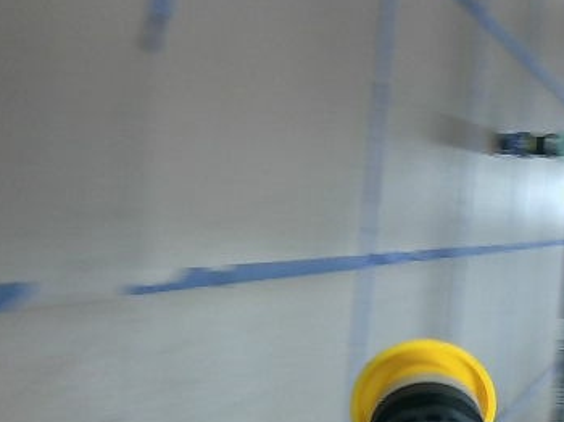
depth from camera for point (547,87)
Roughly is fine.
About 109 cm from the camera.

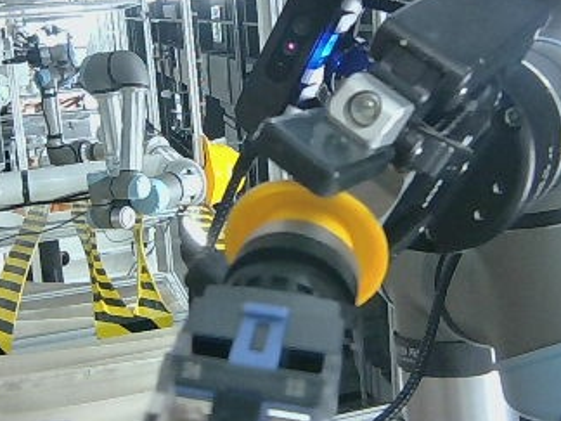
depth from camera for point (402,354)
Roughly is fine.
About 54 cm from the camera.

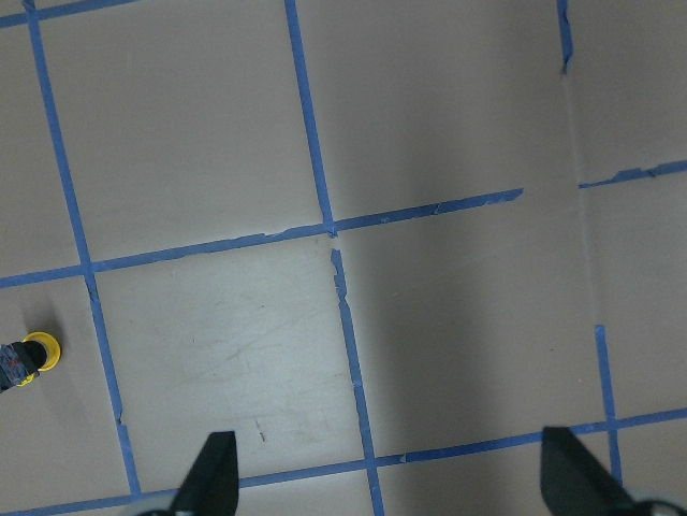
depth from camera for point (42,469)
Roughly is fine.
About 50 cm from the camera.

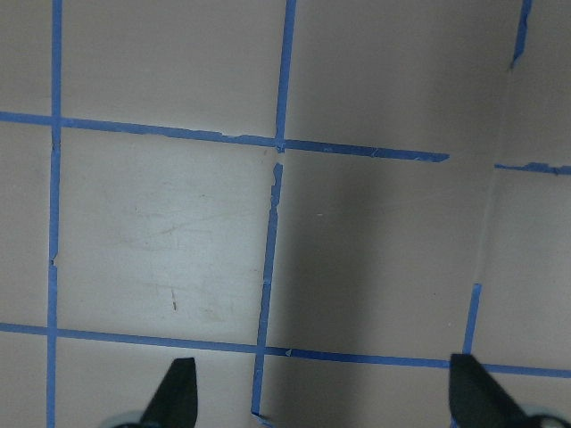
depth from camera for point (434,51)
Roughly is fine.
About 43 cm from the camera.

